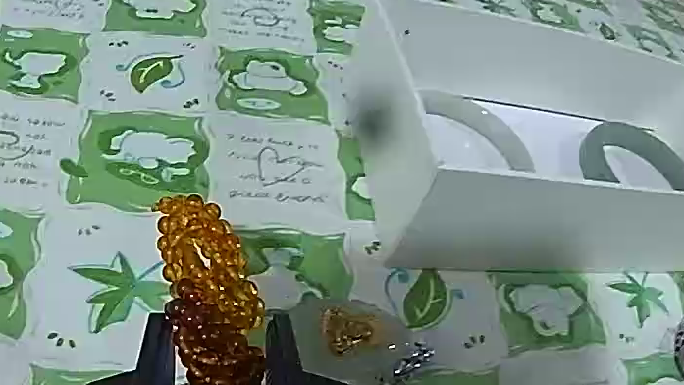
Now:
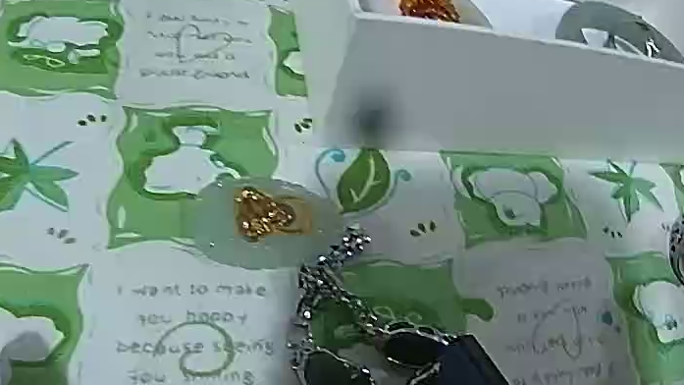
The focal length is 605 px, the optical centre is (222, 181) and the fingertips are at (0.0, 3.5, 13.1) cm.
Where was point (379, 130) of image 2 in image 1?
[439, 255]
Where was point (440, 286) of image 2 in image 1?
out of view
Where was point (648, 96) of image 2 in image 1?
[664, 220]
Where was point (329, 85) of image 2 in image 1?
[402, 219]
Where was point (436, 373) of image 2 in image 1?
out of view
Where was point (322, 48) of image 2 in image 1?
[393, 183]
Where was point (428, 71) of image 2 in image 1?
[490, 210]
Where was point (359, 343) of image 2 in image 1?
out of view
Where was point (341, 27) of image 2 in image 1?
[419, 170]
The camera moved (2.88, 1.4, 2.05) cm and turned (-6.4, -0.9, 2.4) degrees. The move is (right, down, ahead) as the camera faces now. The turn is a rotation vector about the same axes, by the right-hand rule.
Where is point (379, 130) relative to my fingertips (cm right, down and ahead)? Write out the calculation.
Same point in image 1: (439, 255)
Lens distortion: too large to triangulate
Depth ≈ 16.1 cm
Right of the camera = (x − centre x) × depth ÷ focal length = (379 − 222) × 16.1 ÷ 605 = 4.2 cm
Down from the camera = (y − centre y) × depth ÷ focal length = (130 − 181) × 16.1 ÷ 605 = -1.4 cm
Offset = (right, down, depth) − fingertips = (4.2, -1.4, 16.1) − (0.0, 3.5, 13.1) = (4.2, -4.9, 3.0) cm
Is that point where the fingertips would close? no
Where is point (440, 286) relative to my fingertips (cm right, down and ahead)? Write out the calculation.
Same point in image 1: out of view, so can't triangulate
Depth ≈ 14.3 cm
Right of the camera ≈ 5.4 cm
Down from the camera ≈ 2.6 cm
Offset = (right, down, depth) − fingertips = (5.4, 2.6, 14.3) − (0.0, 3.5, 13.1) = (5.4, -0.9, 1.2) cm
Is that point where the fingertips would close? no
